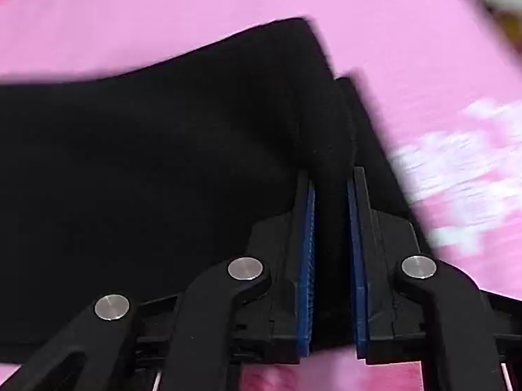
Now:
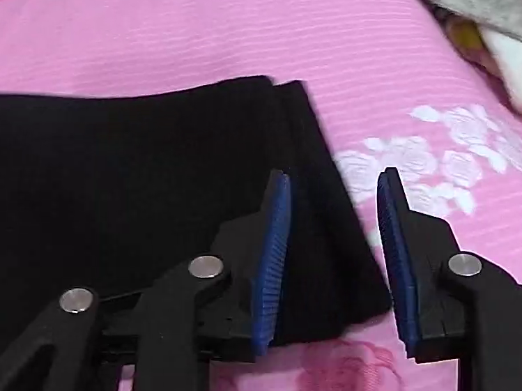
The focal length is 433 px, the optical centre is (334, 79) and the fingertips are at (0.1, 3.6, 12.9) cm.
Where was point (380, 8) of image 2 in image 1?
[429, 3]
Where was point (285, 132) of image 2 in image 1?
[343, 133]
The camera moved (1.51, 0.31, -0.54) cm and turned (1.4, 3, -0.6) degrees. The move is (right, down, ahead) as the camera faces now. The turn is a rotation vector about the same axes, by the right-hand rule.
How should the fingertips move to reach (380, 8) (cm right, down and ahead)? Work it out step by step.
Same point in image 1: (429, 3)
Lens distortion: small
With the camera's turn undone = (429, 3) rotated by (-1.4, -3, 0.6) degrees = (406, 15)
Parallax in x = 406 - 380 = 26 px
Pixels from centre = 406 - 334 = 72 px
Depth = (focal length · move right - pixels from centre · move ahead) / parallax = (433 · 1.51 - 72 · (-0.54)) / 26 = (653.83 - (-38.88)) / 26 = 692.71 / 26 = 26.6 cm
Right of the camera = (x - centre x) · depth / focal length = (380 - 334) · 26.6 / 433 = 2.8 cm
Down from the camera = (y - centre y) · depth / focal length = (8 - 79) · 26.6 / 433 = -4.4 cm
From the fingertips = (right, down, depth) - fingertips = (2.8, -4.4, 26.6) - (0.1, 3.6, 12.9) = (2.7, -8.0, 13.7) cm
Between the fingers? no
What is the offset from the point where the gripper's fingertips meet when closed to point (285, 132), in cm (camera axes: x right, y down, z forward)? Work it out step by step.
Same point in image 1: (343, 133)
Lens distortion: small
With the camera's turn undone = (343, 133) rotated by (-1.4, -3, 0.6) degrees = (320, 144)
Parallax in x = 320 - 285 = 35 px
Pixels from centre = 320 - 334 = -14 px
Depth = (focal length · move right - pixels from centre · move ahead) / parallax = (433 · 1.51 - (-14) · (-0.54)) / 35 = (653.83 - 7.56) / 35 = 646.27 / 35 = 18.5 cm
Right of the camera = (x - centre x) · depth / focal length = (285 - 334) · 18.5 / 433 = -2.1 cm
Down from the camera = (y - centre y) · depth / focal length = (132 - 79) · 18.5 / 433 = 2.3 cm
From the fingertips = (right, down, depth) - fingertips = (-2.1, 2.3, 18.5) - (0.1, 3.6, 12.9) = (-2.2, -1.3, 5.6) cm
Between the fingers? no
